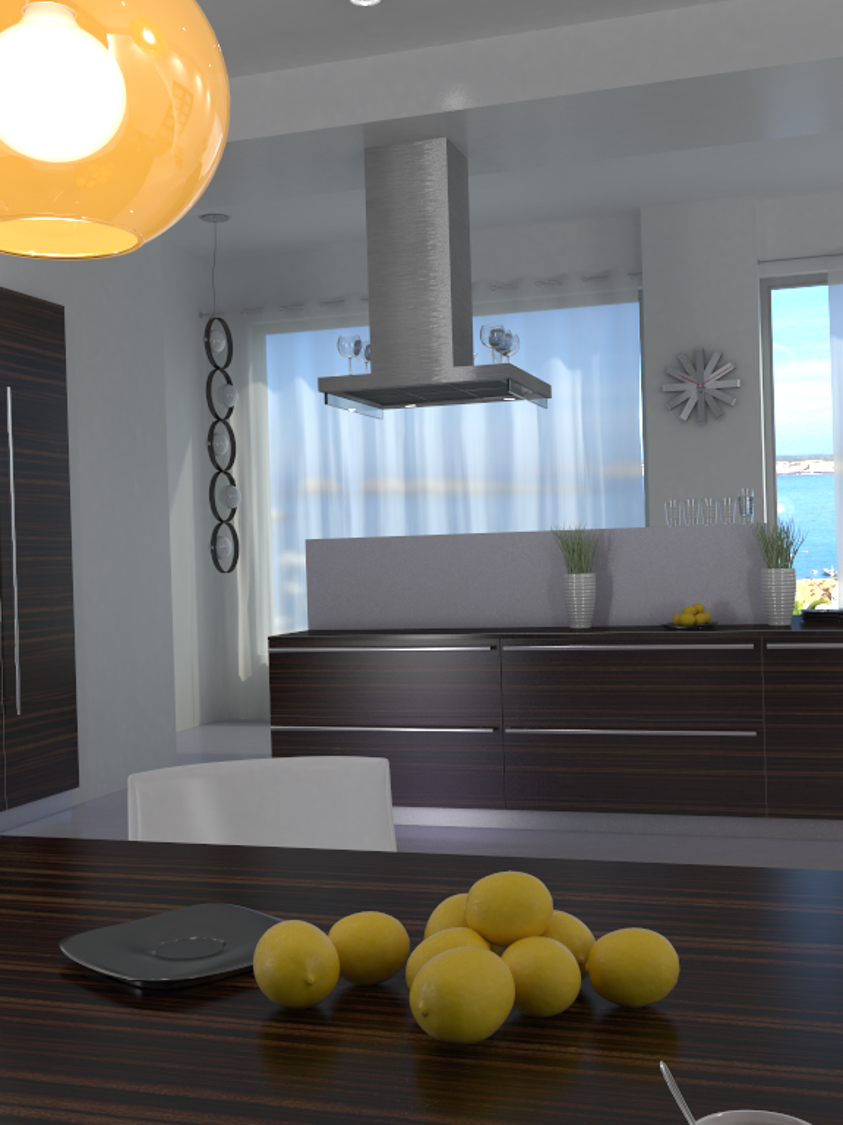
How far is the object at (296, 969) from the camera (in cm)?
119.9
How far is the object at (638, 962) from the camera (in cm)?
117.5
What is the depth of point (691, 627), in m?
5.615
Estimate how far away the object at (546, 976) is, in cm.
115.8
